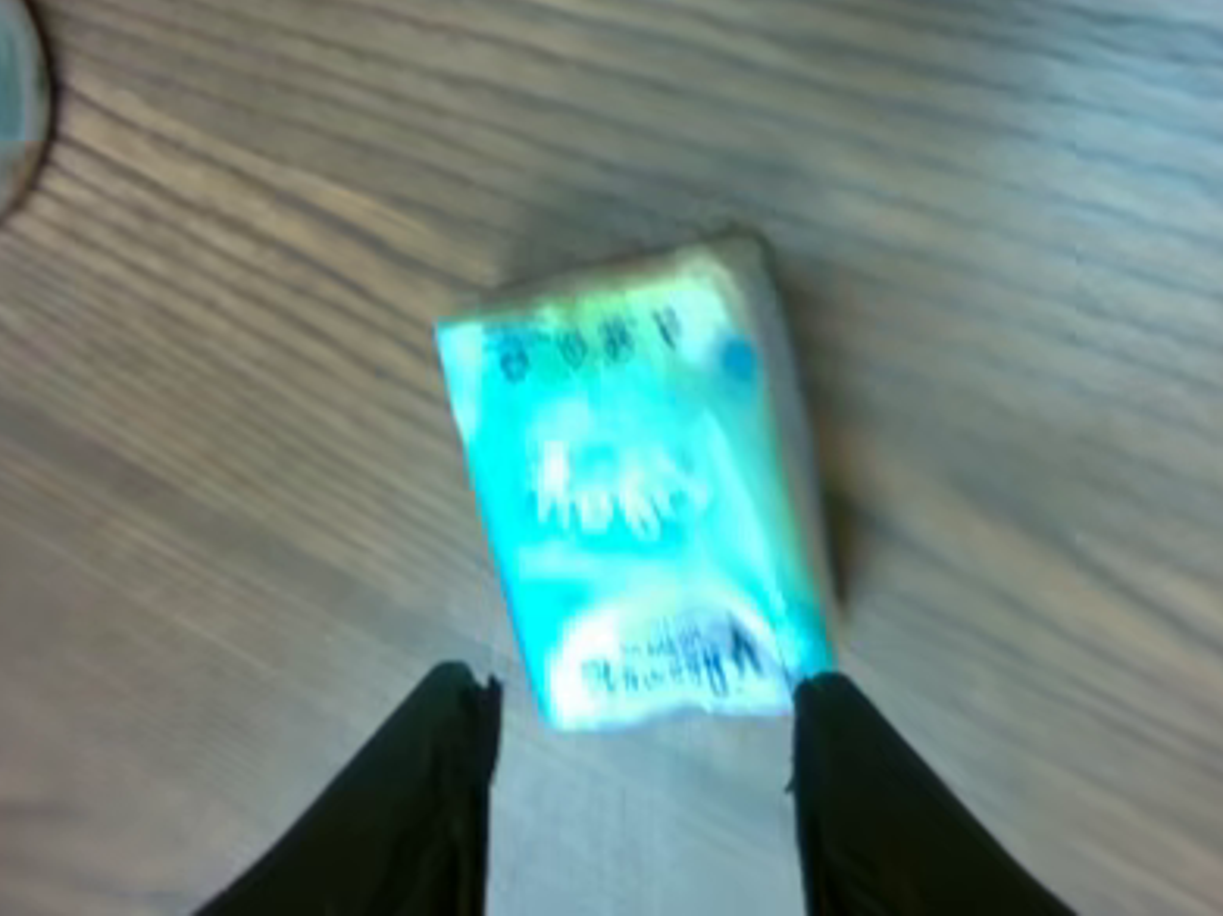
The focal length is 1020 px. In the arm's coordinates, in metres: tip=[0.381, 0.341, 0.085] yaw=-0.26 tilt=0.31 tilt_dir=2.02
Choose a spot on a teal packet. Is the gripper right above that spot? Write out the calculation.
Teal packet: at (624, 389)
Going straight down, the gripper lands at: (749, 506)
Gap right in the image ≈ -0.019 m
Gap up in the image ≈ 0.018 m
Image right, in the arm's axes = (cos(yaw), sin(yaw)) = (cos(-0.26), sin(-0.26)) = (0.966, -0.257)
Image up, in the arm's axes = (-sin(yaw), cos(yaw)) = (0.257, 0.966)
Move = gap right × image right + gap up × image up = -0.019 × (0.966, -0.257) + 0.018 × (0.257, 0.966) = (-0.014, 0.022) m
Goal = tip + move = (0.381, 0.341) + (-0.014, 0.022) = (0.367, 0.363) m
Distance to move = √((-0.014)² + 0.022²) = 0.026 m
Lined up (within 0.02 m)? 0.026 ≥ 0.02, so no
